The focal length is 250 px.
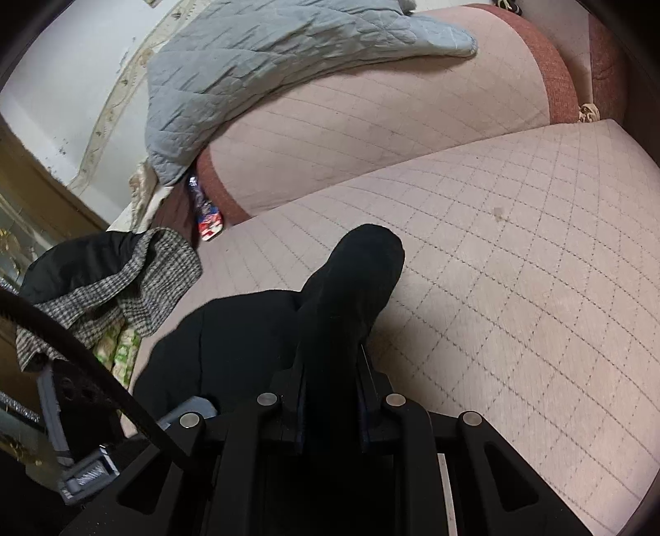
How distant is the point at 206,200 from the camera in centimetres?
55.2

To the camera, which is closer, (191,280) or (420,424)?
(420,424)

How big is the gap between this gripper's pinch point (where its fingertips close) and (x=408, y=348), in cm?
10.2

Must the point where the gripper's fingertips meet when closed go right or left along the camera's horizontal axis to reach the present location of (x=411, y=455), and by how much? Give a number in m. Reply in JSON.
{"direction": "right", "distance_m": 0.022}

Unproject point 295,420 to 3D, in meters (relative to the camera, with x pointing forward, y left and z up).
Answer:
(0.071, 0.009, -0.043)

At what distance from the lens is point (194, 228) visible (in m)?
0.531

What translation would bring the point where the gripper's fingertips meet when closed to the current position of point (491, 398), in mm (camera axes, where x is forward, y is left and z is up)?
(15, -123, -50)

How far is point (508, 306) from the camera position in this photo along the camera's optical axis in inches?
6.66

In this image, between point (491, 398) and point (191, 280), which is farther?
point (191, 280)

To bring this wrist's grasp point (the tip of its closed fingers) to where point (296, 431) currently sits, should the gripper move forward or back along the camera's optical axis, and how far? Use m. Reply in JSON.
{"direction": "back", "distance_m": 0.062}

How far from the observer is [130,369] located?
0.445m

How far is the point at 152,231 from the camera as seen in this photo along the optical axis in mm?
452

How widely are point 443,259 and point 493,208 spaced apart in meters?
0.088

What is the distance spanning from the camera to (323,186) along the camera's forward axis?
43.1cm

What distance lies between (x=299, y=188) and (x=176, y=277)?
324 mm

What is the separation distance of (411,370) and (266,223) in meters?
0.362

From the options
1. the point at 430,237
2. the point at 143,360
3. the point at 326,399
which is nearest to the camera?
the point at 326,399

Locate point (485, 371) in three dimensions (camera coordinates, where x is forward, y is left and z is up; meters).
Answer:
(0.157, -0.123, -0.068)

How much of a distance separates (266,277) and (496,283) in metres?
0.286

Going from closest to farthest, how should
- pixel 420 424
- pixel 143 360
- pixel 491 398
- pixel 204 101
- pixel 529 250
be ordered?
1. pixel 420 424
2. pixel 491 398
3. pixel 529 250
4. pixel 204 101
5. pixel 143 360

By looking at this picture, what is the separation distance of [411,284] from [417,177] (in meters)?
0.168

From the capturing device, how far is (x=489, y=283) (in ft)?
0.619

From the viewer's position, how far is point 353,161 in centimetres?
38.2

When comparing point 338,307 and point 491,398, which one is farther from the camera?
point 491,398

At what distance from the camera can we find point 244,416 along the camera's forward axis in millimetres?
68

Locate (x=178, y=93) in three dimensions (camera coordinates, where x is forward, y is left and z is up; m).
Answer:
(0.316, 0.277, 0.358)

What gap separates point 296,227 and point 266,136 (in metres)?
0.179
